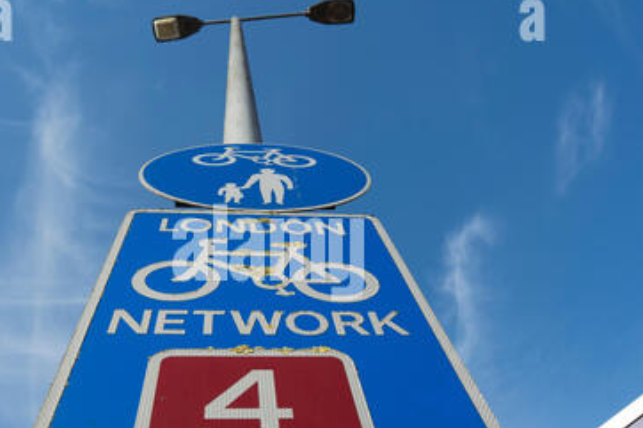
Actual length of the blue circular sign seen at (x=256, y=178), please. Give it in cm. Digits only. 32.2
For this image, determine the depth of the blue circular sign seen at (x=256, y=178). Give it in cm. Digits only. 77.1
